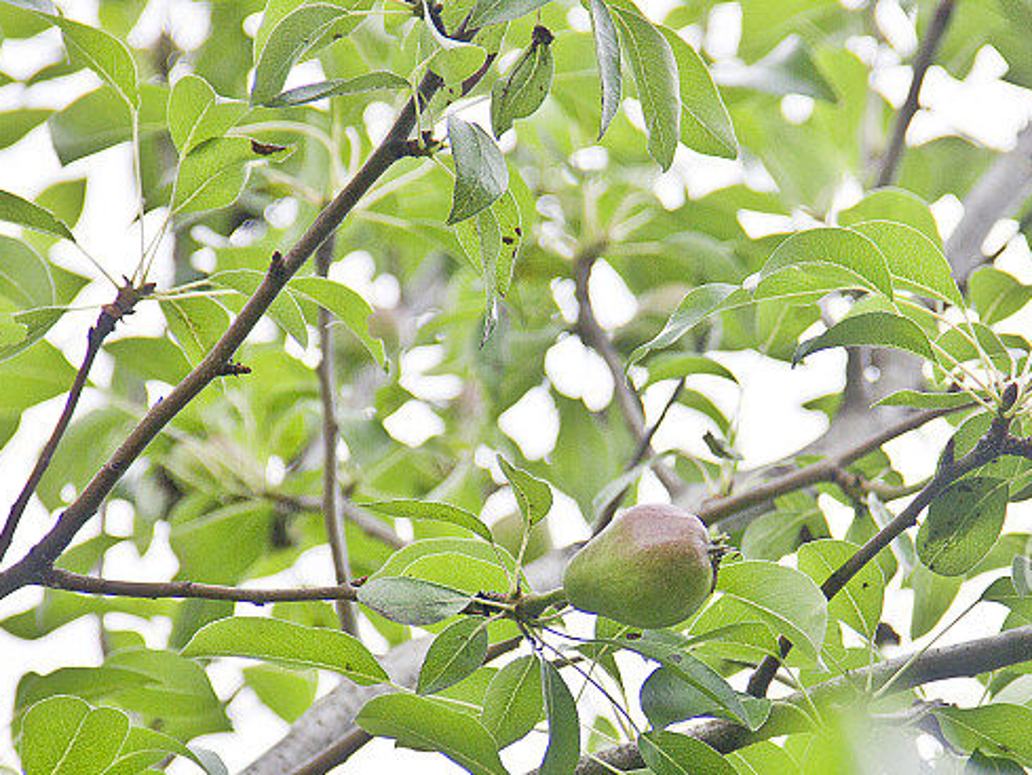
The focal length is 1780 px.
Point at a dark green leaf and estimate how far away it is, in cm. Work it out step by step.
Pixel: (288, 647)
Edges: (197, 632), (383, 668)
Apparent span = sqrt((383 - 197)^2 + (668 - 632)^2) = 189 px
True span ≈ 6.2 cm
Distance = focal length * true span / apparent span = 1780 * 6.2 / 189 = 58.4 cm
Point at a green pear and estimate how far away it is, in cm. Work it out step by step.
Pixel: (644, 569)
Edges: (566, 590), (714, 550)
Apparent span = sqrt((714 - 566)^2 + (590 - 550)^2) = 153 px
True span ≈ 4.7 cm
Distance = focal length * true span / apparent span = 1780 * 4.7 / 153 = 54.7 cm
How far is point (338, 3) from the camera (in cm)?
55.0
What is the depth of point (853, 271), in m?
0.577
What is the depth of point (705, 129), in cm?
62.0
